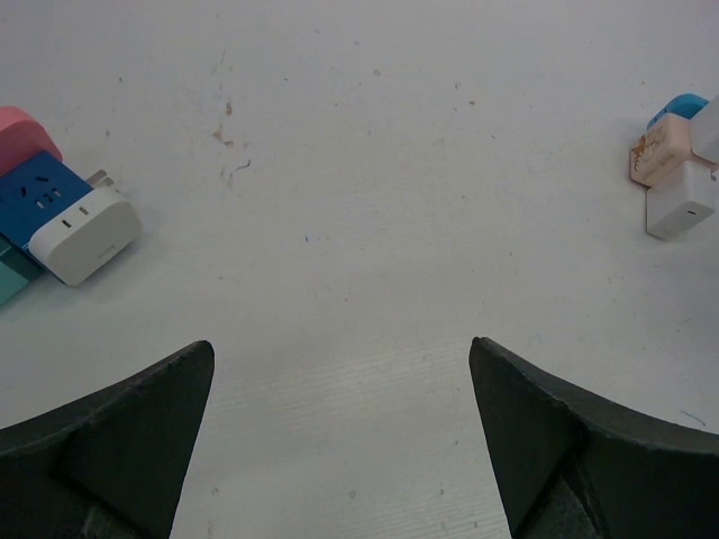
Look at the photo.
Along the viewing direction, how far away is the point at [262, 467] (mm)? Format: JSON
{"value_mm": 300}

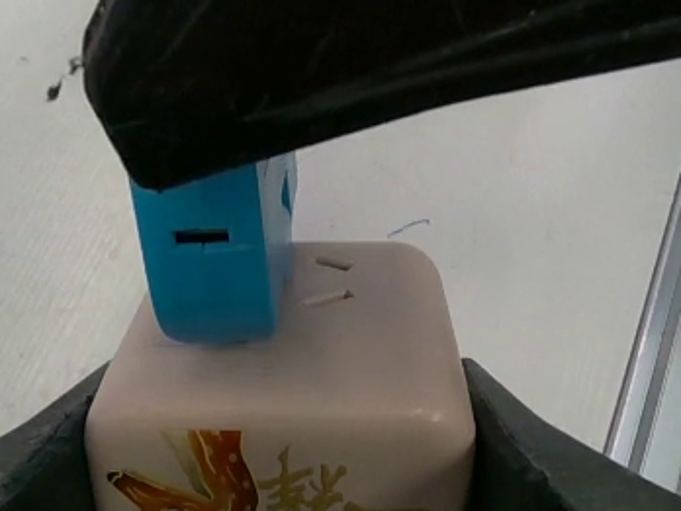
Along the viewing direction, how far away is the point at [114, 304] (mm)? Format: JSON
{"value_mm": 333}

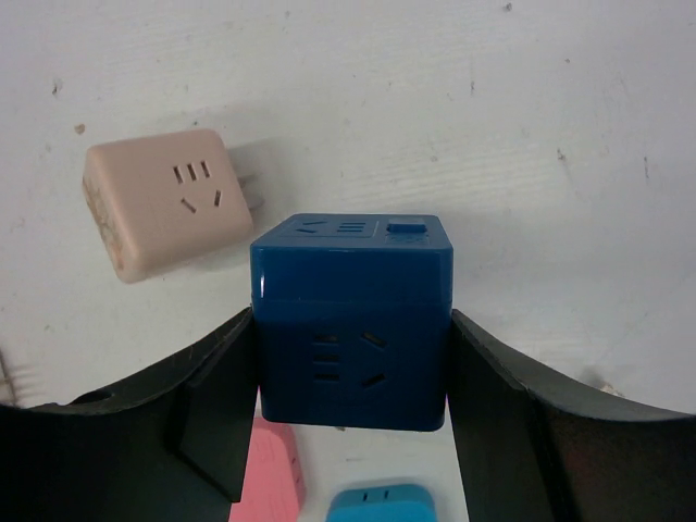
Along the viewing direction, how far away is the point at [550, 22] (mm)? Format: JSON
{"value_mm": 216}

